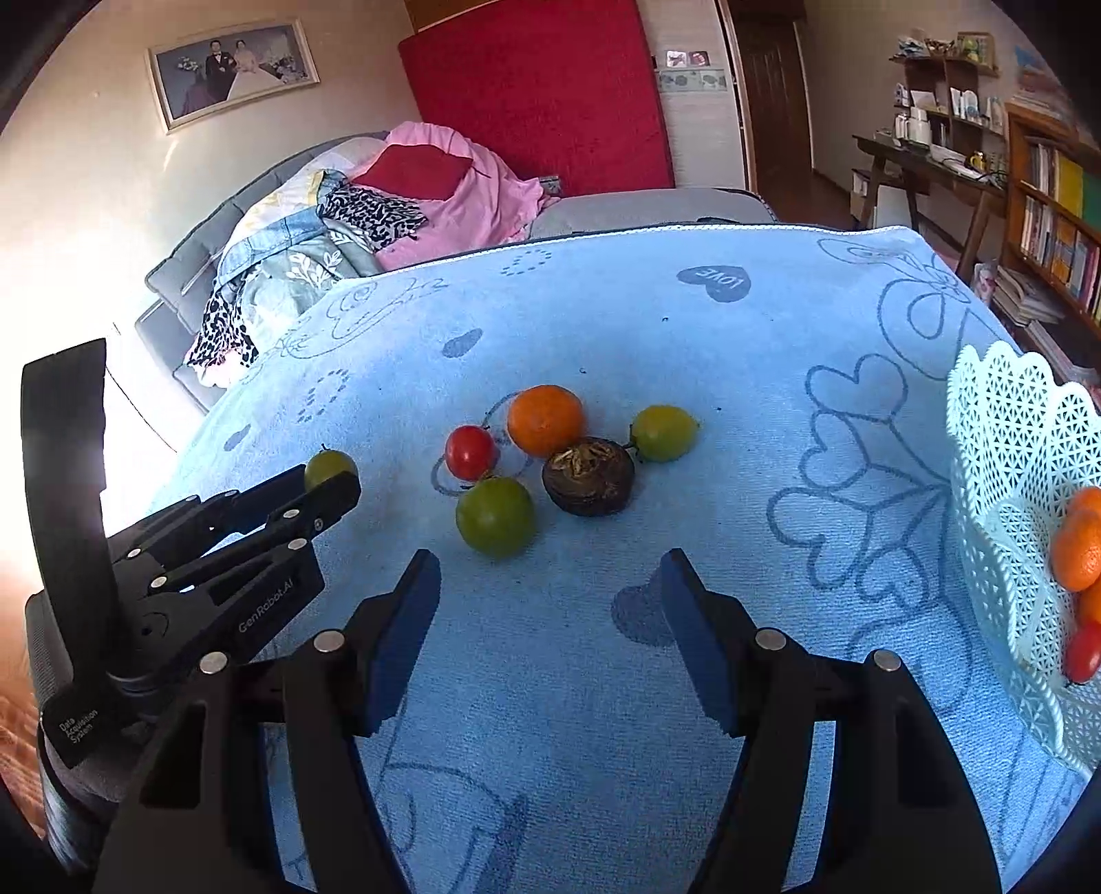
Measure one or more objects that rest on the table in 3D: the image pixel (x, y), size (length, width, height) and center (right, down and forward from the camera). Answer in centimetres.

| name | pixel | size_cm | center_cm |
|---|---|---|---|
| dark brown mushroom | [592, 476] | [3.9, 2.7, 2.4] | [1.9, 1.7, 18.6] |

